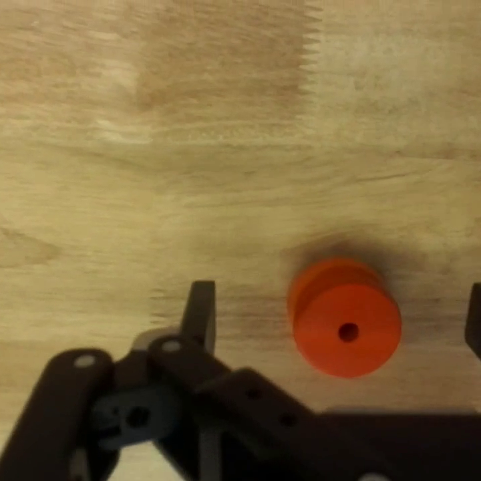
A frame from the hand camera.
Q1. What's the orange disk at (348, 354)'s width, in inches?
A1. Close to 1.4 inches.

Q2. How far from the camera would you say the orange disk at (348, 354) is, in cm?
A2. Depth: 16.5 centimeters.

